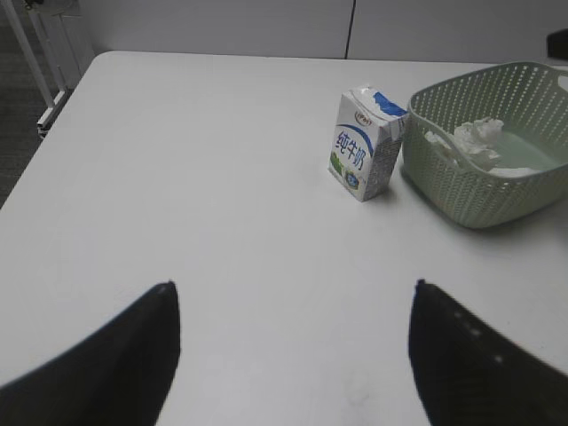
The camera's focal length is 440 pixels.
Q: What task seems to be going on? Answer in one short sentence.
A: The open gripper may be about to pick up the carton, perhaps to put it in the basket.
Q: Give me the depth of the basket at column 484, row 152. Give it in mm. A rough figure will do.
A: 463 mm
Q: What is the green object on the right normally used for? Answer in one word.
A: Storage
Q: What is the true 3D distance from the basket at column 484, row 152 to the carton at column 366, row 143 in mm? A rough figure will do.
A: 139 mm
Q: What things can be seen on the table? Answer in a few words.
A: Milk carton, basket, crumpled white material
